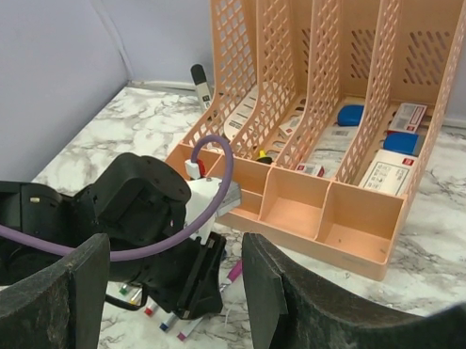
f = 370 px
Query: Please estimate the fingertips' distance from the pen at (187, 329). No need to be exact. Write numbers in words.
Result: Thirty-six centimetres.
